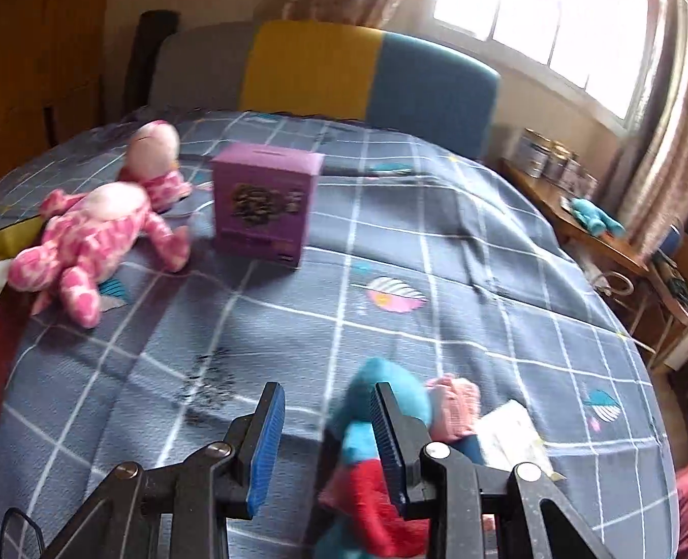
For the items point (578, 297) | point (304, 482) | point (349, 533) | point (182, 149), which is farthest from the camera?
point (182, 149)

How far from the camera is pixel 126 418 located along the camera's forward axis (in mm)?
170

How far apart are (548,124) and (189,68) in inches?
52.90

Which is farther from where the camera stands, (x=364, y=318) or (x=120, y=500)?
(x=364, y=318)

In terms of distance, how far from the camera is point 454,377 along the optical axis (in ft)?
0.910

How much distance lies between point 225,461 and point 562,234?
902 millimetres

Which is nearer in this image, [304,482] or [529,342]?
[304,482]

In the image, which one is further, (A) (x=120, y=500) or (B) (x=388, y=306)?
(B) (x=388, y=306)

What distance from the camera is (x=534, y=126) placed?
0.986m

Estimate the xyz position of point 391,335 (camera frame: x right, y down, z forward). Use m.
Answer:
(0.047, 0.054, 0.302)

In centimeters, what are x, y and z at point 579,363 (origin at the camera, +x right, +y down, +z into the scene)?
(32.2, 10.3, 32.4)

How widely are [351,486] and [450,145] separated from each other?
911 mm

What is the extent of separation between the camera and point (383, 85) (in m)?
0.761

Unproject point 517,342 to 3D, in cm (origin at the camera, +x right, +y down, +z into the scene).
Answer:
(21.0, 7.1, 32.9)

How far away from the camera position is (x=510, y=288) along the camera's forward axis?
15.89 inches

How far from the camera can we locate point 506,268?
42.9 cm

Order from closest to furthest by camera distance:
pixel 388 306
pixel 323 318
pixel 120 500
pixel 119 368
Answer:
pixel 120 500 < pixel 119 368 < pixel 323 318 < pixel 388 306

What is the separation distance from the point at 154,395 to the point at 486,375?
302 millimetres

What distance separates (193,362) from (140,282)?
0.123 m

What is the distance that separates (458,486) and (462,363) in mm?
251

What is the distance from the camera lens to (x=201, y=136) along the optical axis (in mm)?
597

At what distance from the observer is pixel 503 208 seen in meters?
0.570

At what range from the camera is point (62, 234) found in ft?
0.683
